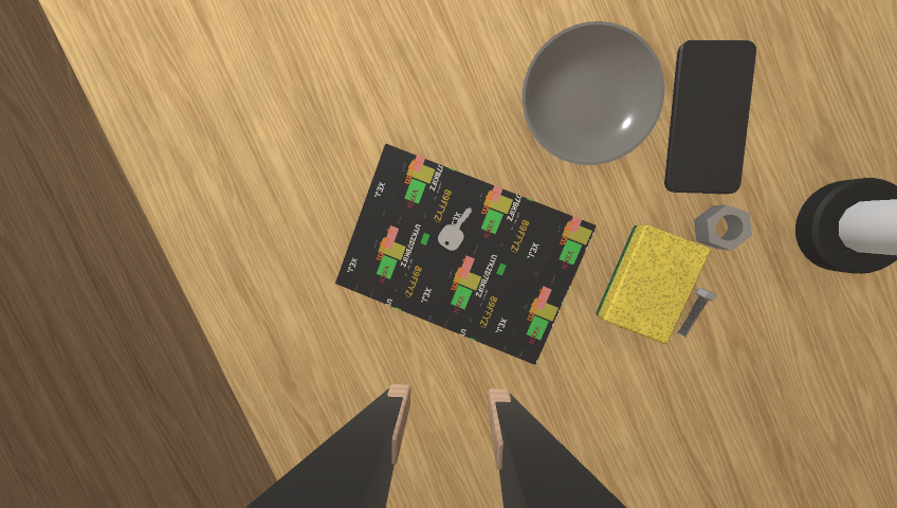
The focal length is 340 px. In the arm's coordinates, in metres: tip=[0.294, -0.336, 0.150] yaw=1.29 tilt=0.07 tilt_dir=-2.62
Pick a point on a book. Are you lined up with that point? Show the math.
Book: at (475, 278)
Where the gripper would land: (466, 275)
Offset right in the picture ≈ 0.009 m
Offset up in the picture ≈ -0.004 m
Picture right, in the arm's axes = (cos(yaw), sin(yaw)) = (cos(1.29), sin(1.29)) = (0.277, 0.961)
Picture up, in the arm's axes = (-sin(yaw), cos(yaw)) = (-0.961, 0.277)
Move = offset right × picture right + offset up × picture up = 0.009 × (0.277, 0.961) + (-0.004) × (-0.961, 0.277) = (0.006, 0.008) m
New position = tip + move = (0.294, -0.336) + (0.006, 0.008) = (0.300, -0.328) m
Length of the move = √(0.006² + 0.008²) = 0.010 m
Lined up (within 0.02 m)? 0.010 < 0.02, so yes
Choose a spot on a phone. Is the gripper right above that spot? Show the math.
Phone: at (710, 115)
Where the gripper would land: (466, 275)
Offset right in the picture ≈ 0.229 m
Offset up in the picture ≈ 0.162 m
Picture right, in the arm's axes = (cos(yaw), sin(yaw)) = (cos(1.29), sin(1.29)) = (0.277, 0.961)
Picture up, in the arm's axes = (-sin(yaw), cos(yaw)) = (-0.961, 0.277)
Move = offset right × picture right + offset up × picture up = 0.229 × (0.277, 0.961) + 0.162 × (-0.961, 0.277) = (-0.092, 0.265) m
New position = tip + move = (0.294, -0.336) + (-0.092, 0.265) = (0.202, -0.071) m
Length of the move = √((-0.092)² + 0.265²) = 0.281 m
Lined up (within 0.02 m)? 0.281 ≥ 0.02, so no
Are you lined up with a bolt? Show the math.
Bolt: at (696, 309)
Where the gripper would land: (466, 275)
Offset right in the picture ≈ 0.233 m
Offset up in the picture ≈ -0.028 m
Picture right, in the arm's axes = (cos(yaw), sin(yaw)) = (cos(1.29), sin(1.29)) = (0.277, 0.961)
Picture up, in the arm's axes = (-sin(yaw), cos(yaw)) = (-0.961, 0.277)
Move = offset right × picture right + offset up × picture up = 0.233 × (0.277, 0.961) + (-0.028) × (-0.961, 0.277) = (0.091, 0.216) m
New position = tip + move = (0.294, -0.336) + (0.091, 0.216) = (0.385, -0.120) m
Length of the move = √(0.091² + 0.216²) = 0.234 m
Lined up (within 0.02 m)? 0.234 ≥ 0.02, so no
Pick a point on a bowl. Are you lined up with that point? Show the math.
Bowl: at (593, 93)
Where the gripper would land: (466, 275)
Offset right in the picture ≈ 0.119 m
Offset up in the picture ≈ 0.183 m
Picture right, in the arm's axes = (cos(yaw), sin(yaw)) = (cos(1.29), sin(1.29)) = (0.277, 0.961)
Picture up, in the arm's axes = (-sin(yaw), cos(yaw)) = (-0.961, 0.277)
Move = offset right × picture right + offset up × picture up = 0.119 × (0.277, 0.961) + 0.183 × (-0.961, 0.277) = (-0.143, 0.165) m
New position = tip + move = (0.294, -0.336) + (-0.143, 0.165) = (0.151, -0.171) m
Length of the move = √((-0.143)² + 0.165²) = 0.218 m
Lined up (within 0.02 m)? 0.218 ≥ 0.02, so no
